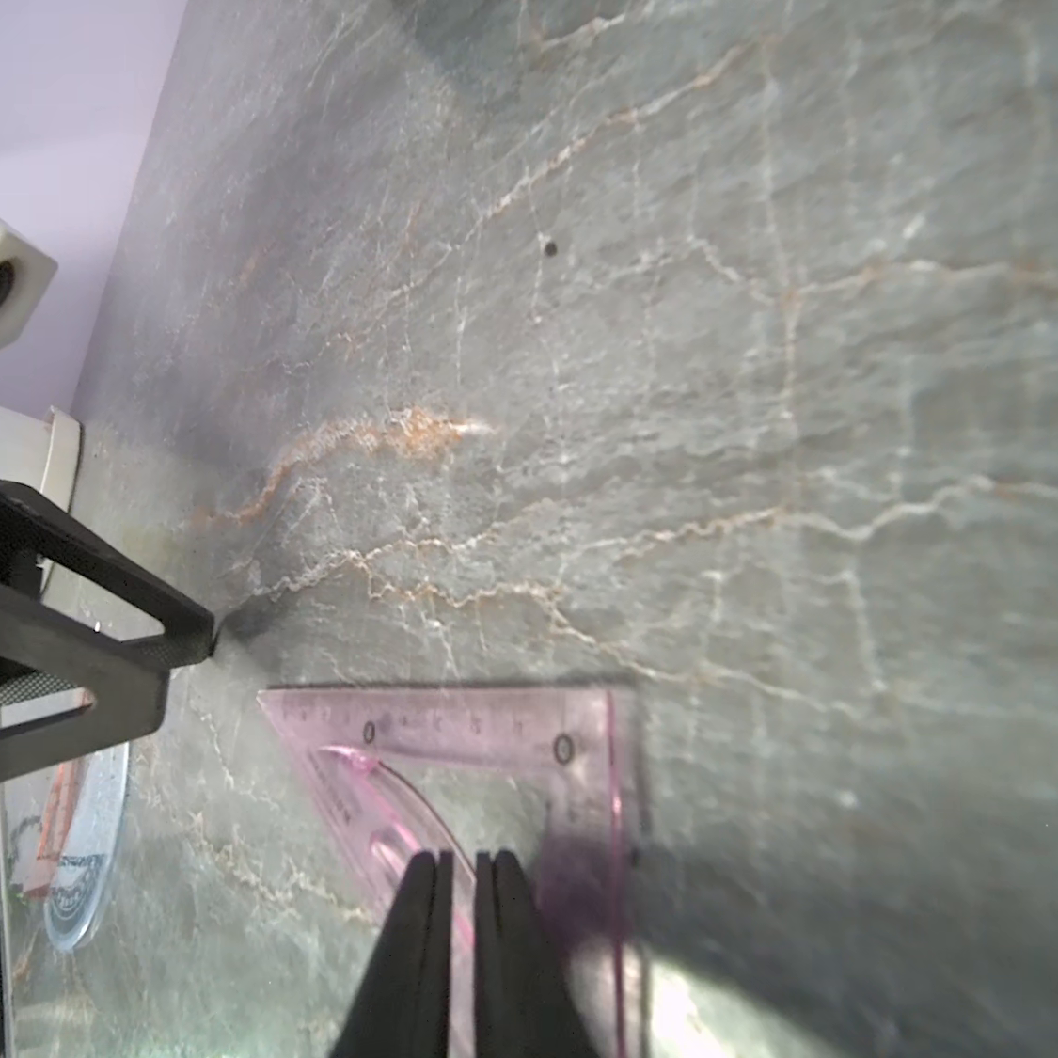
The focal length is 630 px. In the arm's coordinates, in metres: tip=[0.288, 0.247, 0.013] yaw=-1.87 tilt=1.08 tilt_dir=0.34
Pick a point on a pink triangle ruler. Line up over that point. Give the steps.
Pink triangle ruler: at (485, 757)
Spot straight below the gripper: (508, 885)
Offset right in the picture ≈ -0.005 m
Offset up in the picture ≈ 0.018 m
Picture right, in the arm's axes = (cos(yaw), sin(yaw)) = (cos(-1.87), sin(-1.87)) = (-0.295, -0.956)
Picture up, in the arm's axes = (-sin(yaw), cos(yaw)) = (0.956, -0.295)
Move = offset right × picture right + offset up × picture up = -0.005 × (-0.295, -0.956) + 0.018 × (0.956, -0.295) = (0.019, -0.001) m
New position = tip + move = (0.288, 0.247) + (0.019, -0.001) = (0.307, 0.246) m
Length of the move = √(0.019² + (-0.001)²) = 0.019 m
Already lined up (within 0.02 m)? 0.019 < 0.02, so yes
